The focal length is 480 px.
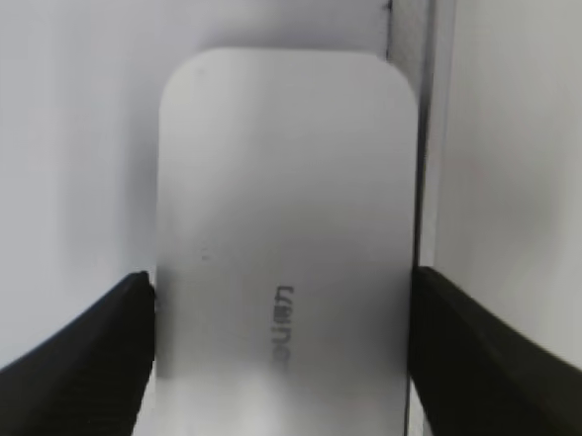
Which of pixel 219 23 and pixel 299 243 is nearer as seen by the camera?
pixel 299 243

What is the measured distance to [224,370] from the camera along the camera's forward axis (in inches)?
4.37

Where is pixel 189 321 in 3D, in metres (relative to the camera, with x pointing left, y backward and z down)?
(0.023, -0.110, 0.023)

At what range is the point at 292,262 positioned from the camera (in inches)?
4.29

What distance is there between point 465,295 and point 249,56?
0.069 m

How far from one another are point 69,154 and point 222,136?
0.224 ft

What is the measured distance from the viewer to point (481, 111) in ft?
0.486

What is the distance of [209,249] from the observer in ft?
0.356

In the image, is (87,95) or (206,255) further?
(87,95)

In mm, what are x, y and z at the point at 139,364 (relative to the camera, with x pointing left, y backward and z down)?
(33, -107, 32)

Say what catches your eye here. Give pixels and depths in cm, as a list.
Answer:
- eraser (285,209): 10.8 cm

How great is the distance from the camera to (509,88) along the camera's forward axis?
14.7cm

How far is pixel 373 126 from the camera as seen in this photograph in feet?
0.353

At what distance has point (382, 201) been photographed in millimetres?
109

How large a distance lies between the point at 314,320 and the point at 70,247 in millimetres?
87

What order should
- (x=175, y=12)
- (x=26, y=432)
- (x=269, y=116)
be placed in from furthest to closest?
(x=175, y=12)
(x=269, y=116)
(x=26, y=432)

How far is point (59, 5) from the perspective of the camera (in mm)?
143

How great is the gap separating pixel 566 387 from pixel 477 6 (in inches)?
4.46
